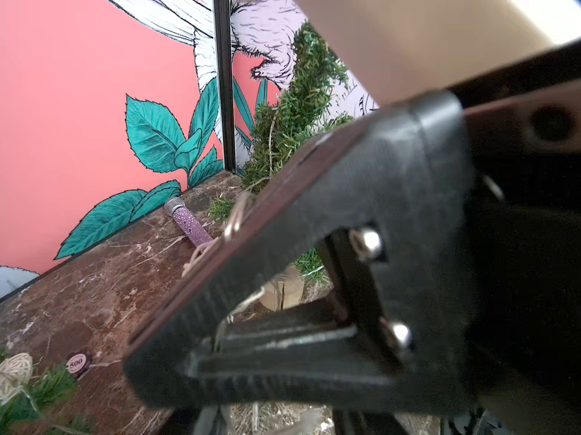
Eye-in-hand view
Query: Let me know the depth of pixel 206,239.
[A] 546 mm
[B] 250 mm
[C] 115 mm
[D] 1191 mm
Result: [A] 546 mm
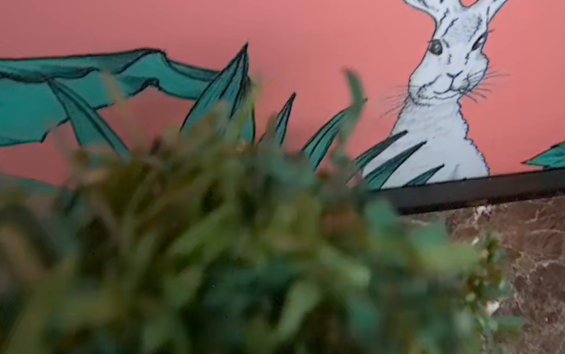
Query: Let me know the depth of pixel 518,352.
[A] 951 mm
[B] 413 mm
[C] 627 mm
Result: [B] 413 mm
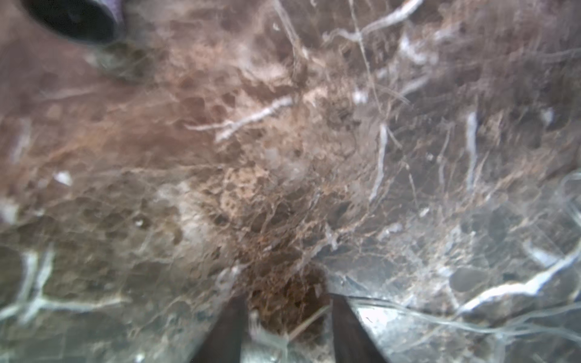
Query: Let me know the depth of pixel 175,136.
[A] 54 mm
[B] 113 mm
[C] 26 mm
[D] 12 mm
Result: [B] 113 mm
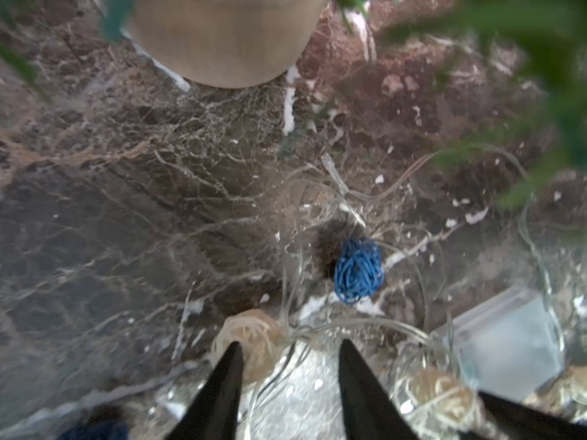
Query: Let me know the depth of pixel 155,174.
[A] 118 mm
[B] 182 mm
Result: [A] 118 mm
